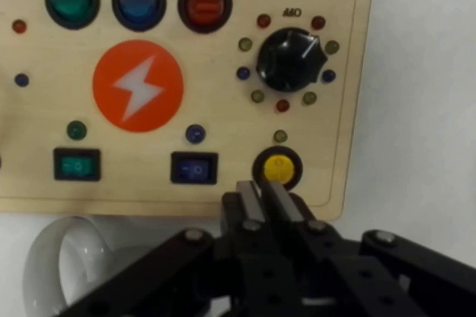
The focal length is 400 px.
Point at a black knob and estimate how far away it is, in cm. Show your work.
Location: (291, 59)
Endpoints: (276, 89), (304, 30)
Size in pixels = sqrt((304 - 276)^2 + (89 - 30)^2) = 65 px
Actual size ≈ 2.5 cm
Depth = focal length * actual size / size in pixels = 400 * 2.5 / 65 = 15.4 cm
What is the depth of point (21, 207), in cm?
18.8
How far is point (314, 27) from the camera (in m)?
0.17
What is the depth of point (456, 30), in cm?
19.5
